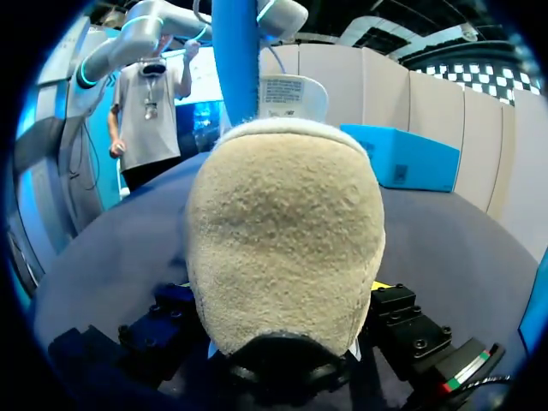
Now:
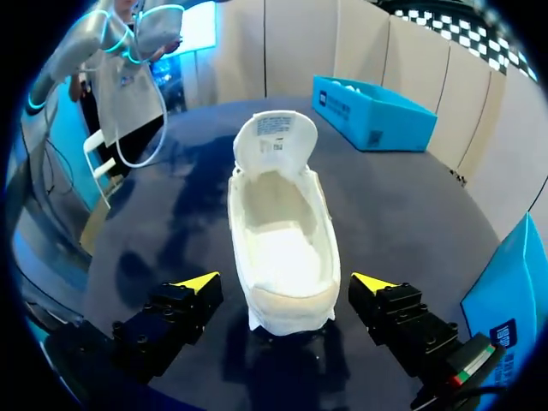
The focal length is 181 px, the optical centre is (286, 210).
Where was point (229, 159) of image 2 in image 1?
hidden
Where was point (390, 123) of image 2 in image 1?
[414, 156]
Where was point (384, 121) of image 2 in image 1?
[408, 153]
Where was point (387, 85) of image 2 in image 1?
hidden
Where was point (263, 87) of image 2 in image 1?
hidden
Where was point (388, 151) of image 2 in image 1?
[415, 190]
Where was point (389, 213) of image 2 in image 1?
[422, 238]
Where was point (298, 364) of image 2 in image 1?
out of view
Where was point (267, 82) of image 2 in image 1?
hidden
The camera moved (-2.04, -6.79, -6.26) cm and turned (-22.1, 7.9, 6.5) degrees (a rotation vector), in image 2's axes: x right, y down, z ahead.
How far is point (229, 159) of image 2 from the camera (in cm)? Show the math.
Same point in image 1: hidden, so can't triangulate
Estimated depth: about 37.8 cm
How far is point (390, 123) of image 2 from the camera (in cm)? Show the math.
Same point in image 1: (414, 156)
Lens distortion: too large to triangulate
Estimated depth: about 36.0 cm
